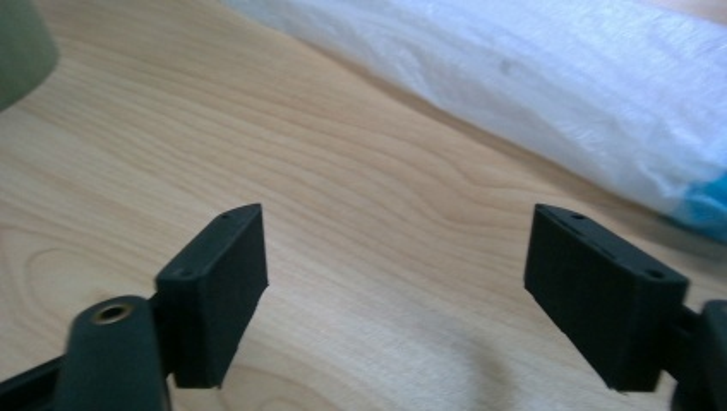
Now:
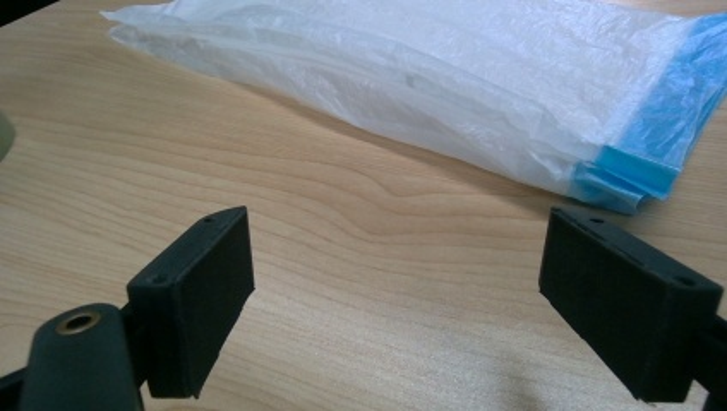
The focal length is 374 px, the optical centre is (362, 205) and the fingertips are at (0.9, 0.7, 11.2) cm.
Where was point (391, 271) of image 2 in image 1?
[470, 262]
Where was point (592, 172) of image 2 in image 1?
[710, 194]
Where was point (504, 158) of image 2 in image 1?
[605, 164]
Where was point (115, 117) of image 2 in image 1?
[172, 55]
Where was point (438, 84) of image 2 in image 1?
[539, 75]
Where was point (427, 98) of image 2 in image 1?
[524, 88]
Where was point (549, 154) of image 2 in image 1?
[660, 168]
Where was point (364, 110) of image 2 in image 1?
[448, 90]
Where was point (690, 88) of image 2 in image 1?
out of view
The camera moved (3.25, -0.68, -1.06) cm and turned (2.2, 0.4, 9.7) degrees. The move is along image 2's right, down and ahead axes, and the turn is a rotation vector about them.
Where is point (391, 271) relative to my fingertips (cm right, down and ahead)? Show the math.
Match in image 1: (470, 262)
Lens distortion: small
With the camera's turn undone = (470, 262) rotated by (-2.2, -0.4, -9.7) degrees = (477, 258)
Parallax in x = 477 - 391 = 86 px
Pixels from centre = 477 - 362 = 115 px
Depth = (focal length × move right - pixels from centre × move ahead) / parallax = (374 × 3.25 - 115 × (-1.06)) / 86 = (1215.5 - (-121.9)) / 86 = 1337.4 / 86 = 15.6 cm
Right of the camera = (x - centre x) × depth / focal length = (391 - 362) × 15.6 / 374 = 1.2 cm
Down from the camera = (y - centre y) × depth / focal length = (271 - 205) × 15.6 / 374 = 2.8 cm
From the fingertips = (right, down, depth) - fingertips = (1.2, 2.8, 15.6) - (0.9, 0.7, 11.2) = (0.3, 2.1, 4.4) cm
Between the fingers? no
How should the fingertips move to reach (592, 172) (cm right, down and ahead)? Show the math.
Match in image 1: (710, 194)
Lens distortion: small
With the camera's turn undone = (710, 194) rotated by (-2.2, -0.4, -9.7) degrees = (698, 151)
Parallax in x = 698 - 592 = 106 px
Pixels from centre = 698 - 362 = 336 px
Depth = (focal length × move right - pixels from centre × move ahead) / parallax = (374 × 3.25 - 336 × (-1.06)) / 106 = (1215.5 - (-356.16)) / 106 = 1571.66 / 106 = 14.8 cm
Right of the camera = (x - centre x) × depth / focal length = (592 - 362) × 14.8 / 374 = 9.1 cm
Down from the camera = (y - centre y) × depth / focal length = (172 - 205) × 14.8 / 374 = -1.3 cm
From the fingertips = (right, down, depth) - fingertips = (9.1, -1.3, 14.8) - (0.9, 0.7, 11.2) = (8.2, -2.0, 3.6) cm
Between the fingers? no
